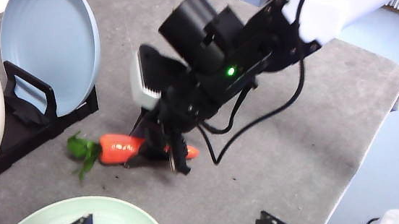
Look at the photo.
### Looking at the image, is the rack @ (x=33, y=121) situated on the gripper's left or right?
Left.

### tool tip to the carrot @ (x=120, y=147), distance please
Approx. 33.2 centimeters.

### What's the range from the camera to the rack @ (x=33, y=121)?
Approx. 49.6 centimeters.

